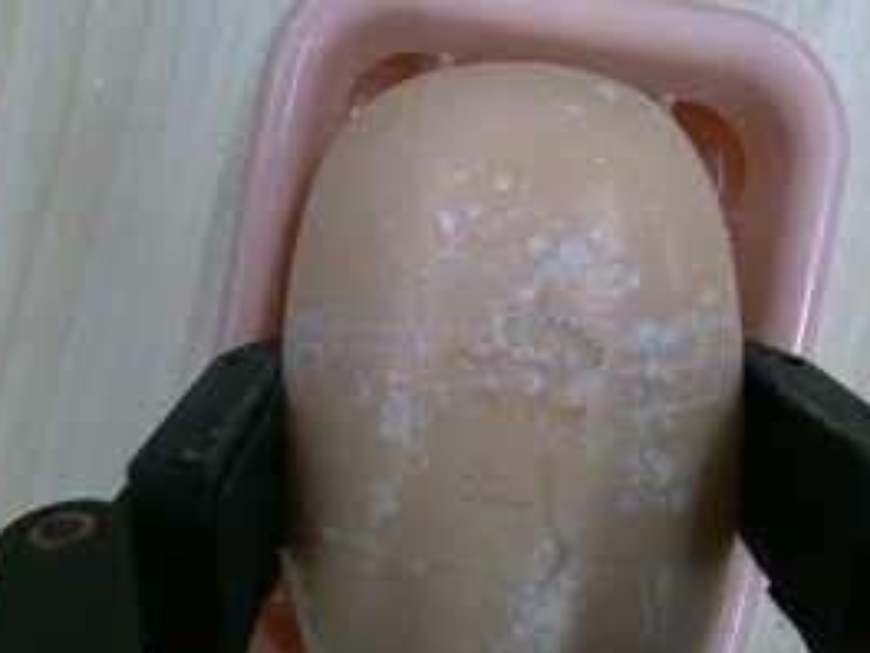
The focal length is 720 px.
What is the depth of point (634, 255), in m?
0.075
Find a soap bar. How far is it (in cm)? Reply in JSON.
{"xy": [512, 367], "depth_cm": 7.3}
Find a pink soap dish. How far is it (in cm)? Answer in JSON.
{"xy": [400, 18], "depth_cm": 10.3}
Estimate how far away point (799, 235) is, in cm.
10.1
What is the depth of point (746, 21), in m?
0.099
